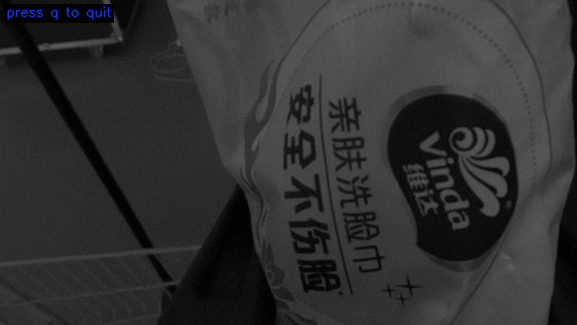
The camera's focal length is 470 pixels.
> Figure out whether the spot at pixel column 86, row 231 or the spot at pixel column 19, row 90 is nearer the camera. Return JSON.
{"value": "spot at pixel column 86, row 231"}
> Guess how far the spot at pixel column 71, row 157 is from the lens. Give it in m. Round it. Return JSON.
{"value_m": 2.1}
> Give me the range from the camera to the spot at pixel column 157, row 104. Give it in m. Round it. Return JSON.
{"value_m": 2.2}
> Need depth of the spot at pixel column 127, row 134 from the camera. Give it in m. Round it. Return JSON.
{"value_m": 2.1}
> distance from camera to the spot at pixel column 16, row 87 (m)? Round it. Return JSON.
{"value_m": 2.4}
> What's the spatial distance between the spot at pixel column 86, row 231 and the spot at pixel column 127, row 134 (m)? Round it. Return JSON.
{"value_m": 0.5}
